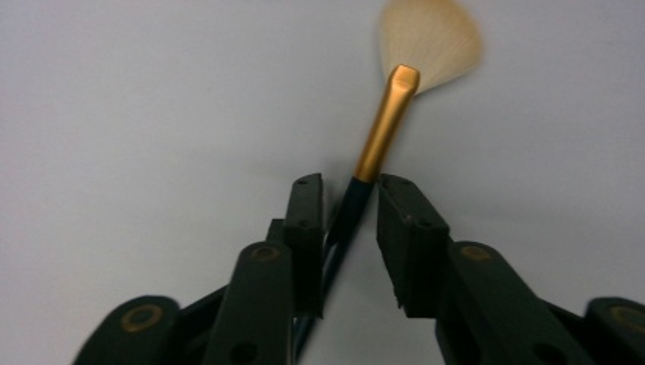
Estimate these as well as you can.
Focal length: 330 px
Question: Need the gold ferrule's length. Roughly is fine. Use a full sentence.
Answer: Along its longest axis, the gold ferrule measures 4cm.

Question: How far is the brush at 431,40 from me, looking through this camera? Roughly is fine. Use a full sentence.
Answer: In this image, the depth of the brush at 431,40 is roughly 9cm.

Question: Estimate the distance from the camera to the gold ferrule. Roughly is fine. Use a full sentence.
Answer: The camera depth at the gold ferrule is 9cm.

